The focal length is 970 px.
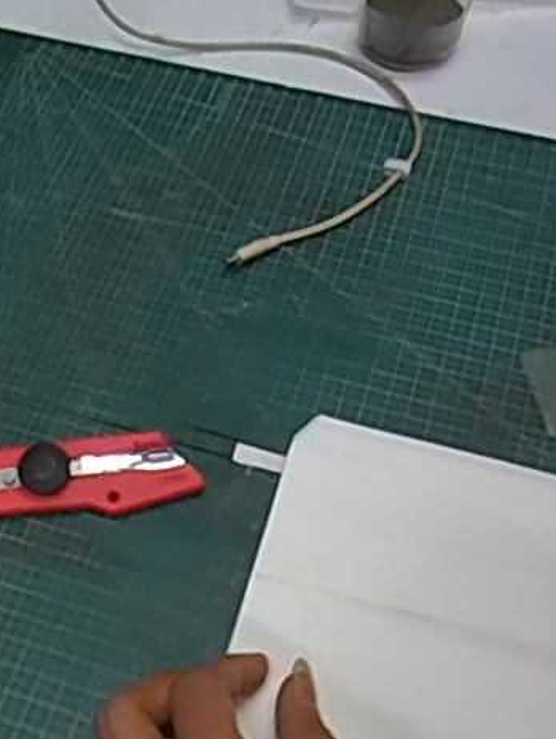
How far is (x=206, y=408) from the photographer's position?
0.44 metres

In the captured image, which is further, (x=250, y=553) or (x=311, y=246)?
(x=311, y=246)

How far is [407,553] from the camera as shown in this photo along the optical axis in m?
0.40

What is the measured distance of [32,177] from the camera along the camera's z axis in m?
0.52

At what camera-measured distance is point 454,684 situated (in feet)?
1.20

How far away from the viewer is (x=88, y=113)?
54.9 cm

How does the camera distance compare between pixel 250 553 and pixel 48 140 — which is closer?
pixel 250 553

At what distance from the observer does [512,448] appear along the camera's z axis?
43.5cm

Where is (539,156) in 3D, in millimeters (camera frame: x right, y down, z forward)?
(140, -115, 544)

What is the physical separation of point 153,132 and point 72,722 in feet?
1.07

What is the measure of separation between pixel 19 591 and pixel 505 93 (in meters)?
0.39

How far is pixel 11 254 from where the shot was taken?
1.600 ft

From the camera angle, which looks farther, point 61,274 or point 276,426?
point 61,274

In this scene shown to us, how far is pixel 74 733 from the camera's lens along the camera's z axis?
1.159 ft

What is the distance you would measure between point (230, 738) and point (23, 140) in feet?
1.18

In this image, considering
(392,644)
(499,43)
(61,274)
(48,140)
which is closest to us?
(392,644)

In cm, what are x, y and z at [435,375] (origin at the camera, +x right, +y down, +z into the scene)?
(7.2, 0.3, 45.7)

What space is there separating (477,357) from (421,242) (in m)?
0.07

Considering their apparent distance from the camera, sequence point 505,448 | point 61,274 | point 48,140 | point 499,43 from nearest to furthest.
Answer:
point 505,448 < point 61,274 < point 48,140 < point 499,43

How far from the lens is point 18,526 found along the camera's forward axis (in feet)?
1.31

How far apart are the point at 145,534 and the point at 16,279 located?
15.7 centimetres

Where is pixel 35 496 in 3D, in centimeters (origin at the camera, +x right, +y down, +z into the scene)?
(-10.2, 5.3, 39.8)

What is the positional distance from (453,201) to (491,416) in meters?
0.13
